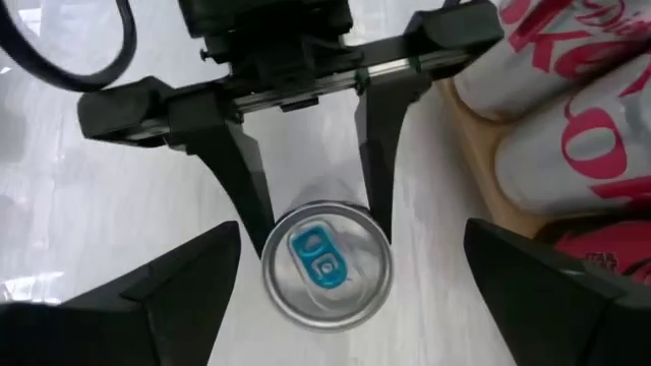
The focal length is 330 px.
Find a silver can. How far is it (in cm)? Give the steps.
Pixel: (327, 253)
Endpoints: (262, 266), (392, 266)
Apparent size = 392 − 262 = 130 px
True size ≈ 5.4 cm
Depth = focal length × true size / apparent size = 330 × 5.4 / 130 = 13.7 cm
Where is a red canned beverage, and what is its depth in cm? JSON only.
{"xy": [571, 37], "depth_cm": 14.9}
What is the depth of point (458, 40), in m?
0.140
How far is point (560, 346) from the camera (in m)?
0.073
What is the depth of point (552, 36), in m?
0.154
